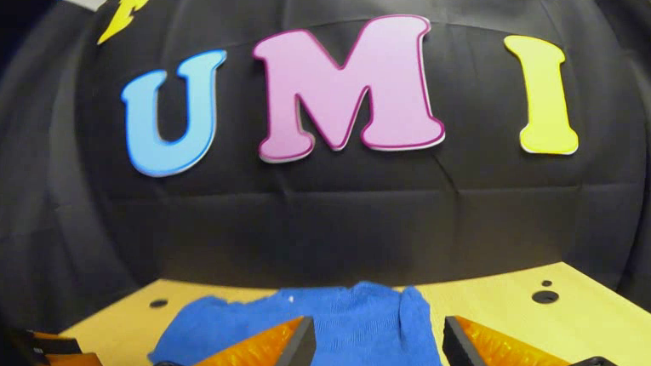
(1) How far would I have to move to get from the surface at (595, 226) to the garment at (354, 334) in a straight line? Report lengths in inches. Roughly is fine.
Solution: 25 inches.
(2) How far would I have to move to get from the surface at (177, 100) to the surface at (408, 85) in a straight line? Report lengths in inches. Roughly is fine.
Solution: 20 inches.
(3) How far would I have to move to get from the surface at (331, 267) to the surface at (528, 185) in a straight line? Report lengths in inches. Roughly is fine.
Solution: 18 inches.
(4) How far would I have to move to get from the surface at (239, 116) to the surface at (324, 237) in a straight line? Report lengths in inches. Roughly is fine.
Solution: 13 inches.
(5) Does the surface at (528, 185) or the garment at (354, 334) sit farther from the camera?
Solution: The surface at (528, 185).
(6) I want to know how far the surface at (595, 226) is from the camera. Report lengths in inches. Roughly is fine.
Solution: 16 inches.
